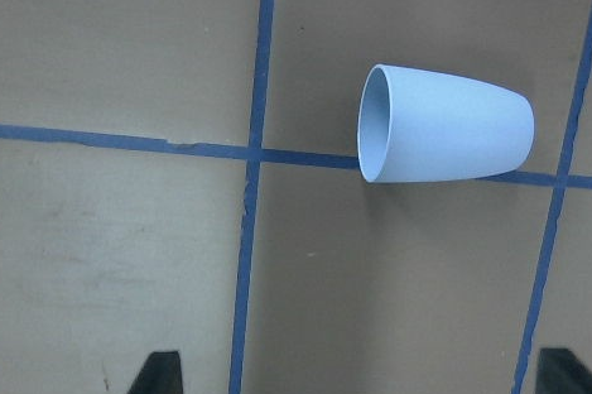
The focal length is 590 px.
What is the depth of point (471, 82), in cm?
39.4
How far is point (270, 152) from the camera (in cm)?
43.5
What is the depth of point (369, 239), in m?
0.459
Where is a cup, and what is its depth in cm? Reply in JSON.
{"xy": [429, 125], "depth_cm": 36.6}
